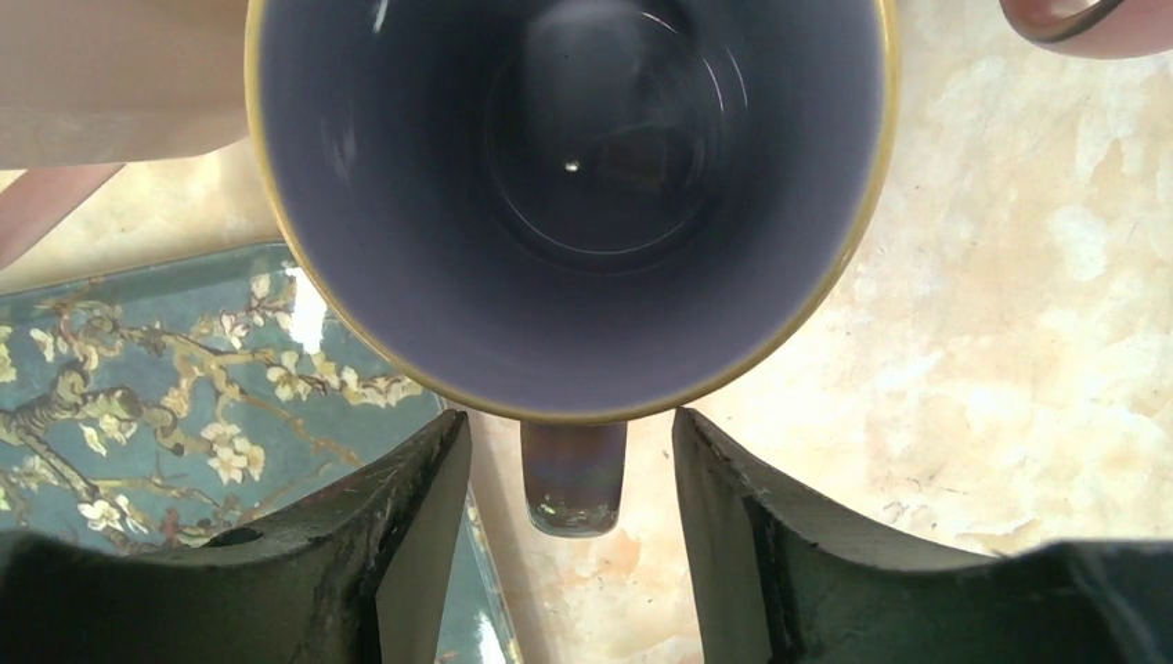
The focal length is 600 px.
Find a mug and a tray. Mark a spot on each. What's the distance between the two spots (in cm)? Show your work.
Mug: at (576, 173), depth ≈ 18.0 cm
Tray: at (230, 401), depth ≈ 22.1 cm
Difference in the image plane ≈ 14.9 cm
Depth difference = 22.1 - 18.0 = 4.1 cm
Total distance = √(difference in the image plane² + depth difference²) = √(14.9² + 4.1²) = 15.5 cm
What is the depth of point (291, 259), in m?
0.202
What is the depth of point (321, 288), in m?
0.084
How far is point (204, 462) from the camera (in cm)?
22.9
